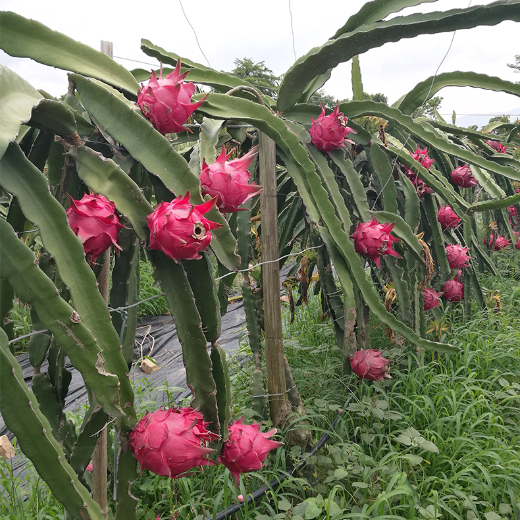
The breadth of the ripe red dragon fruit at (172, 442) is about 0.12 m.
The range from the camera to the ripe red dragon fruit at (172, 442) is 1.00 m.
